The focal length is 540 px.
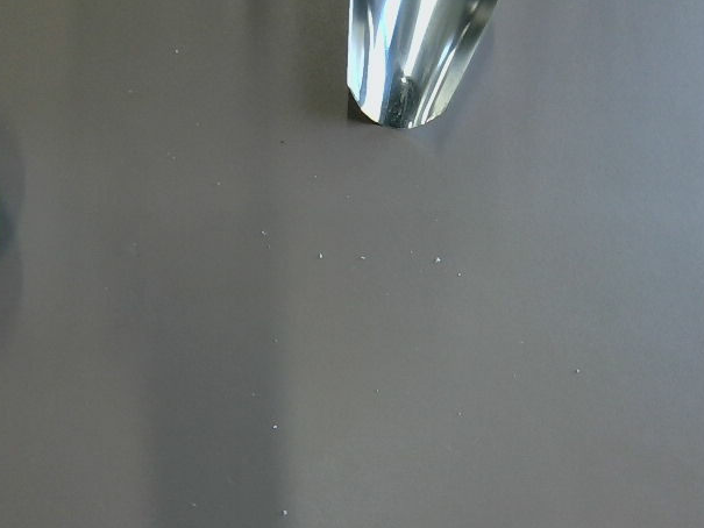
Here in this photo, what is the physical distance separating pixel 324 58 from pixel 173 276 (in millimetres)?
183

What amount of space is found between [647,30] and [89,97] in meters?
0.391

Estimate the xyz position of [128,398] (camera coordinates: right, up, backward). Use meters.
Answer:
(-0.153, -0.092, -0.366)

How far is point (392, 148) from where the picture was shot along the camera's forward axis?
0.373m

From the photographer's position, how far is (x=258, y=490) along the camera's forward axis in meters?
0.365

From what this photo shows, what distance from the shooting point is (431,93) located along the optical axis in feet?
1.171

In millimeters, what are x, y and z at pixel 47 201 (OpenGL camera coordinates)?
(-211, 43, -370)

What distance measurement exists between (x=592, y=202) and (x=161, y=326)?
1.013ft

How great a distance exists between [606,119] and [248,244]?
0.262m

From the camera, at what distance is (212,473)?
36.5 centimetres

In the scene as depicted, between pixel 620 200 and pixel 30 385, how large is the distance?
1.395ft

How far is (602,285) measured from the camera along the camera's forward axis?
371mm

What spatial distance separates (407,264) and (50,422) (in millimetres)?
268

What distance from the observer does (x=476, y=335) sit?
1.213ft

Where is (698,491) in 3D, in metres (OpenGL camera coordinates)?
(0.237, -0.156, -0.368)

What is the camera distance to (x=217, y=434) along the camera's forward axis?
0.366 m

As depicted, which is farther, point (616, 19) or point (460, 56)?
point (616, 19)

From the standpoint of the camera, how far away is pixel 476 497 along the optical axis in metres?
0.367

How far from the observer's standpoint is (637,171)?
37.3 cm
